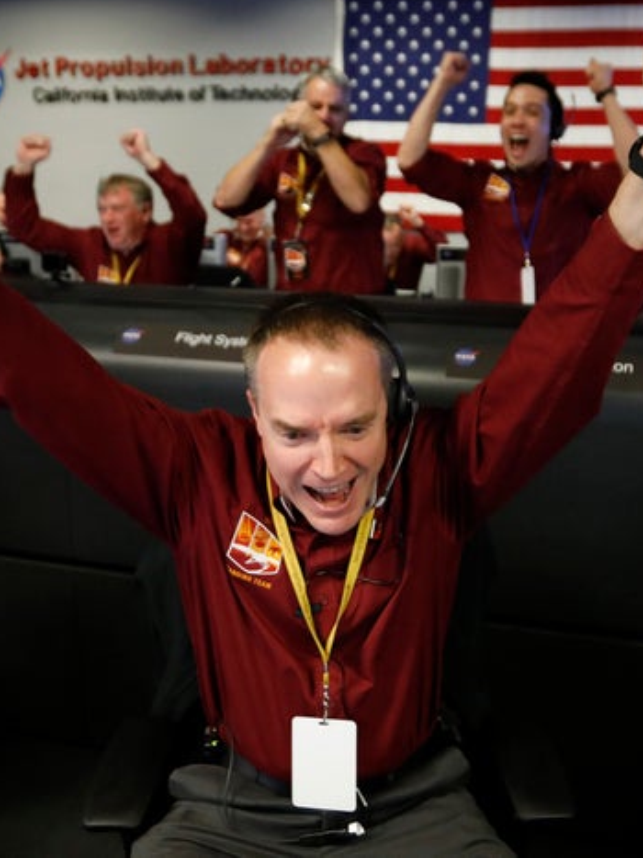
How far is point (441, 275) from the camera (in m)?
3.49
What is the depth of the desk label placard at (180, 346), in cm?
189.1
